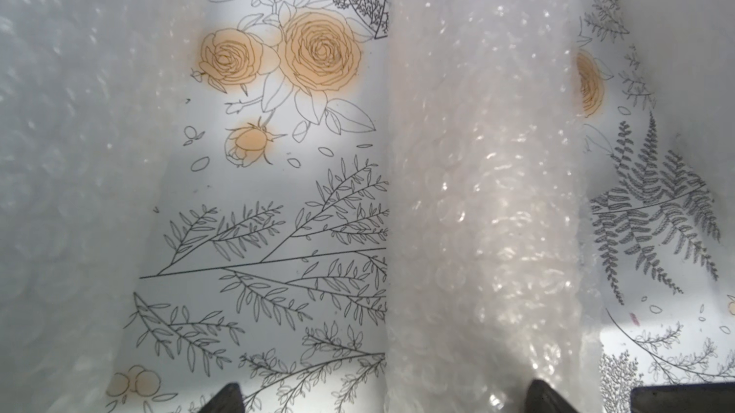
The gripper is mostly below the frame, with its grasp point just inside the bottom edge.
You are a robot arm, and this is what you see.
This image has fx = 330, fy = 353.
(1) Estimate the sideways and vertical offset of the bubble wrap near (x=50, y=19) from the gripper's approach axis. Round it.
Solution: You'd move 3 inches left and 4 inches up.
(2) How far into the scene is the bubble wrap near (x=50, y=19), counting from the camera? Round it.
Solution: Roughly 3 inches from the viewpoint.
